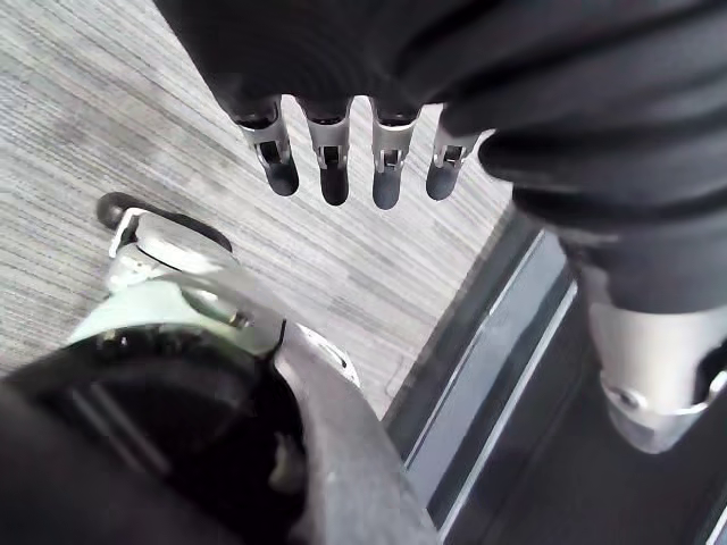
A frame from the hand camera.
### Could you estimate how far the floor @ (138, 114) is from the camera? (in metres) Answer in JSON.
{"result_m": 0.499}

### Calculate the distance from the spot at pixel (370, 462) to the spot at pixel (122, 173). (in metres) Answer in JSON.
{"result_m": 0.580}

